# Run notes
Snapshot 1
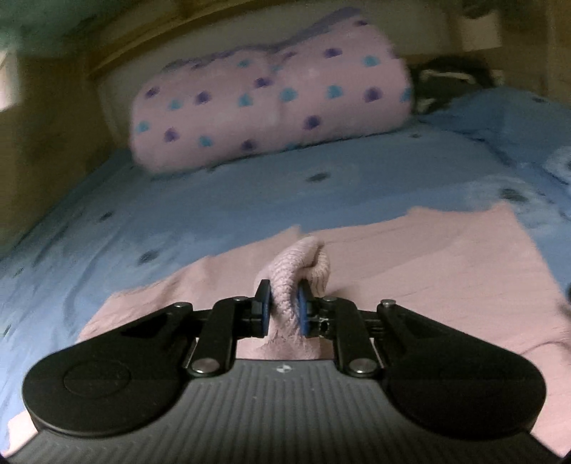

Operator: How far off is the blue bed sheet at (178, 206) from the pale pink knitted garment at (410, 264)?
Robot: 50.3 centimeters
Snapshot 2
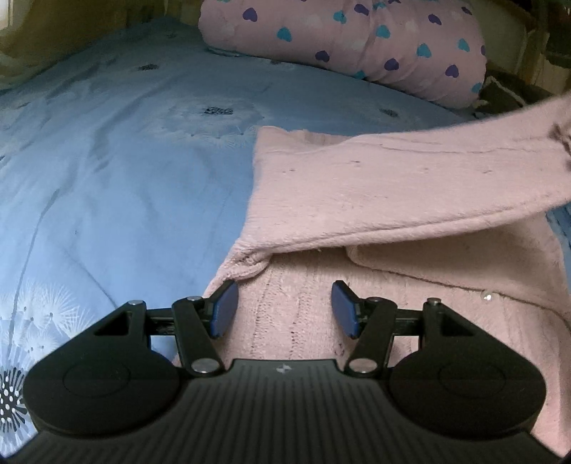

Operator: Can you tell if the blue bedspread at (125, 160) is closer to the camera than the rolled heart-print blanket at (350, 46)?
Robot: yes
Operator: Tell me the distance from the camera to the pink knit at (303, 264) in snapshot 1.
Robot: 15.7 centimeters
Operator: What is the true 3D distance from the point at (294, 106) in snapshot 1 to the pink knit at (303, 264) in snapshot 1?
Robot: 60.7 centimeters
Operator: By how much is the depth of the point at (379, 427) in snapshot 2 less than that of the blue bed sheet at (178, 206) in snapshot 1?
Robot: 53.5 centimeters
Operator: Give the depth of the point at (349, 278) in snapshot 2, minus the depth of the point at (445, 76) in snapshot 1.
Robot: -65.2 centimeters
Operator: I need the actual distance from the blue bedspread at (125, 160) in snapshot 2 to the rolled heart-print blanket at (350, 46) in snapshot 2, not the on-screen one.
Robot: 62.4 centimeters
